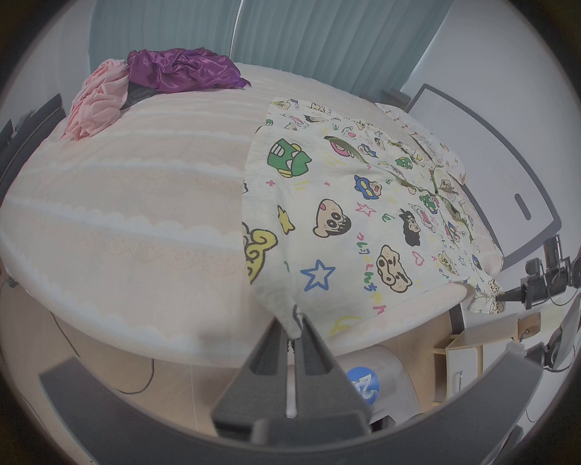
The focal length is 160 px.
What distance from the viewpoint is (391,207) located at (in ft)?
0.63

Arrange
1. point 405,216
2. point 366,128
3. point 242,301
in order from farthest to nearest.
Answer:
point 366,128 → point 405,216 → point 242,301

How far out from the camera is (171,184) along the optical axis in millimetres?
122

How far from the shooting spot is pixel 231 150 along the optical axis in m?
0.17

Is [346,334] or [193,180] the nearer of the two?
[346,334]

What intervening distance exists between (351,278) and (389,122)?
40.98 inches

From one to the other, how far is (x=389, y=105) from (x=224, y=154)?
130.7 cm

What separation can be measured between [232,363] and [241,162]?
18.3cm

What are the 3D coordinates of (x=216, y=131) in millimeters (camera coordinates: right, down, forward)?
(-103, -142, 185)

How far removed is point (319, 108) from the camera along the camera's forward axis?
1.045 ft

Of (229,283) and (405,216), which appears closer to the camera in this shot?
(229,283)

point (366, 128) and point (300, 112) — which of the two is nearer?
point (300, 112)

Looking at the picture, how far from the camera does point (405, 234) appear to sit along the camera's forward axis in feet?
0.56

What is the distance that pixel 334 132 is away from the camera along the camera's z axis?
10.56 inches

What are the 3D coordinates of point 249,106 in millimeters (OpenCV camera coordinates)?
(-81, -255, 259)

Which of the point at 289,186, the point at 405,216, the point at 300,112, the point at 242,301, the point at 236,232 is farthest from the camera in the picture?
the point at 300,112

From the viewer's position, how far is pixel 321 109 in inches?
12.59

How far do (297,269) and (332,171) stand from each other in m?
0.12

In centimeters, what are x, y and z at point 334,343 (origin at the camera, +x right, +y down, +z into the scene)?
(3.4, 8.4, 10.1)

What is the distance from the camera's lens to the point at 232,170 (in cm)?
15.1

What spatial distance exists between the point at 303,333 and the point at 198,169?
0.17m

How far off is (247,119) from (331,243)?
0.24m

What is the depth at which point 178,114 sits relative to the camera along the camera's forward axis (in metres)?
0.19
